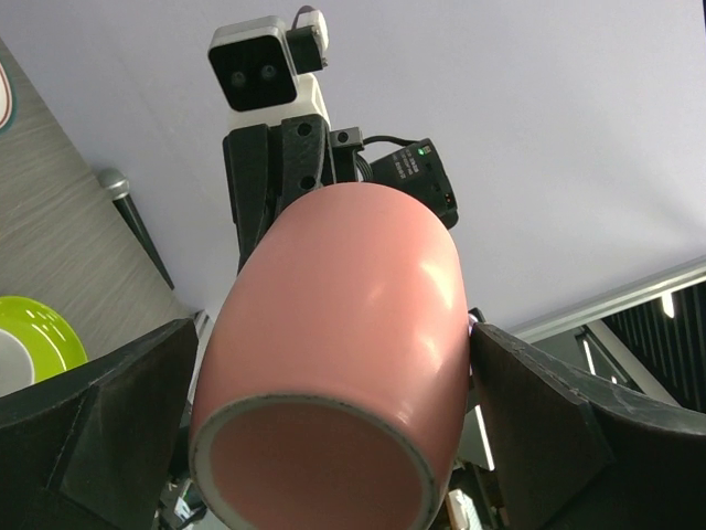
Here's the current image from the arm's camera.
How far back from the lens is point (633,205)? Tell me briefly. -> Relative to the camera, point (633,205) sits at a depth of 0.83 meters.
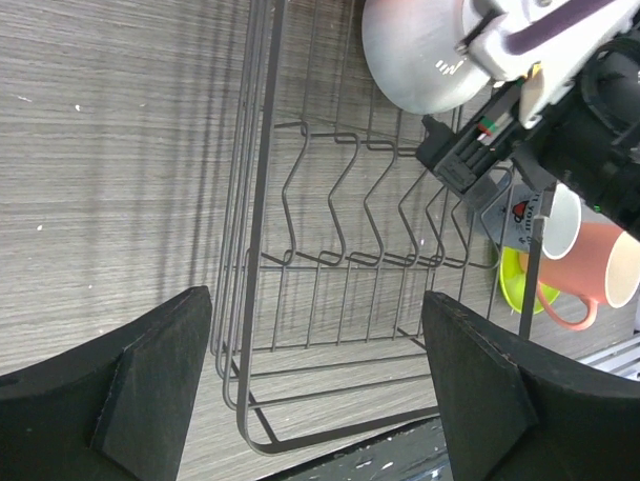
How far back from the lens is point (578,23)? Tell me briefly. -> Relative to the camera, point (578,23) sits at a depth of 0.15 meters.
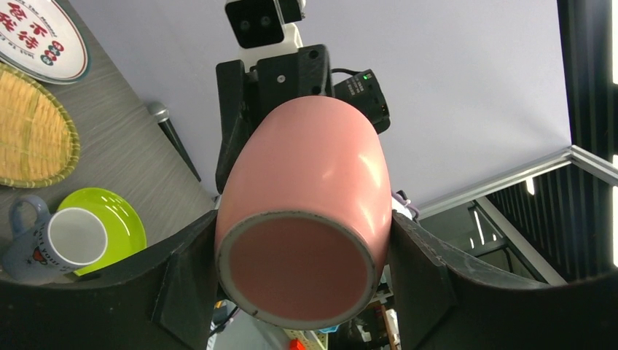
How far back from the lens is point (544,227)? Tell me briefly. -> Relative to the camera, point (544,227) sits at a depth of 3.88 meters.
